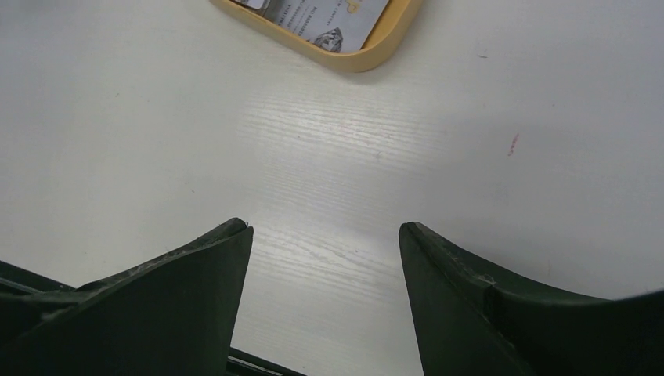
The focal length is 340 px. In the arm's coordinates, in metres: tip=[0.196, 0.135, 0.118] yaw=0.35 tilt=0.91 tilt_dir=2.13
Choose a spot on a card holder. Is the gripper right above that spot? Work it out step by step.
Card holder: at (362, 60)
Going straight down, the gripper lands at: (363, 211)
Offset right in the image: about 0.003 m
Offset up in the image: about 0.107 m
Image right, in the arm's axes = (cos(yaw), sin(yaw)) = (cos(0.35), sin(0.35)) = (0.939, 0.343)
Image up, in the arm's axes = (-sin(yaw), cos(yaw)) = (-0.343, 0.939)
Move = offset right * image right + offset up * image up = 0.003 * (0.939, 0.343) + 0.107 * (-0.343, 0.939) = (-0.034, 0.102) m
Goal = tip + move = (0.196, 0.135) + (-0.034, 0.102) = (0.162, 0.237) m
Length of the move = sqrt((-0.034)^2 + 0.102^2) = 0.108 m
Lined up (within 0.02 m)? 0.108 >= 0.02, so no
